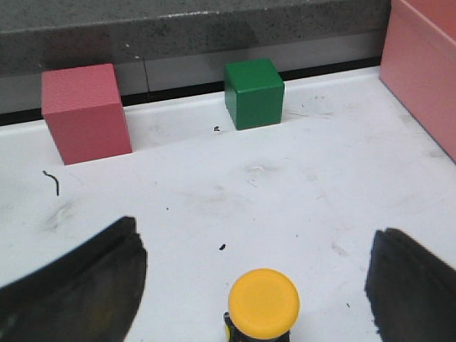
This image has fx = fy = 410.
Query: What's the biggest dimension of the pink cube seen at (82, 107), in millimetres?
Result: 82
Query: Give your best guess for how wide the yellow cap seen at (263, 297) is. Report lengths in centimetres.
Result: 3.7
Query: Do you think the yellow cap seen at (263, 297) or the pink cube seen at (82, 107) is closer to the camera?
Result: yellow cap
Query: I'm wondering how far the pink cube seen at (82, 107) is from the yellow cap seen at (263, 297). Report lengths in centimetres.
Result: 21.9
